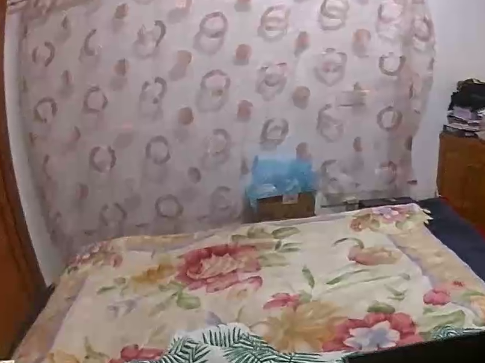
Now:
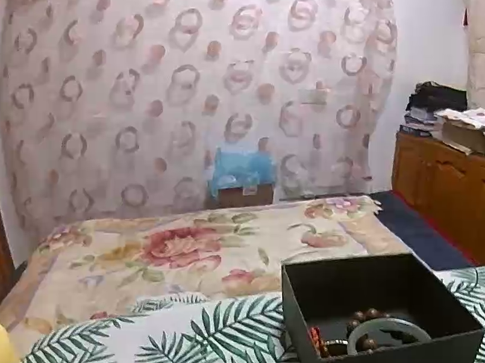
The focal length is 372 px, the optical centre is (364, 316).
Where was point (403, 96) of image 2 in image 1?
[445, 94]
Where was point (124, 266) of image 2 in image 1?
[157, 290]
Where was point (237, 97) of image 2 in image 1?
[271, 101]
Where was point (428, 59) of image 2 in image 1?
[467, 55]
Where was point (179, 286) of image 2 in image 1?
[217, 315]
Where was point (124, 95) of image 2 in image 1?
[151, 104]
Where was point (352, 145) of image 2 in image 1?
[395, 149]
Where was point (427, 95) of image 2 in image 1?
[470, 93]
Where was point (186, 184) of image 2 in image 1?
[222, 194]
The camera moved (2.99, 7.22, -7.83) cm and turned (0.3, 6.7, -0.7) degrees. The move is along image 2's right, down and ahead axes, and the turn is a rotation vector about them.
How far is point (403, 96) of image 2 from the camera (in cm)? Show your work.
In image 1: (445, 94)
Lens distortion: too large to triangulate
Depth by eye: about 205.3 cm
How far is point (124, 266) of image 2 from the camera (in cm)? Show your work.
In image 1: (157, 290)
Lens distortion: too large to triangulate
Depth by eye: about 92.7 cm
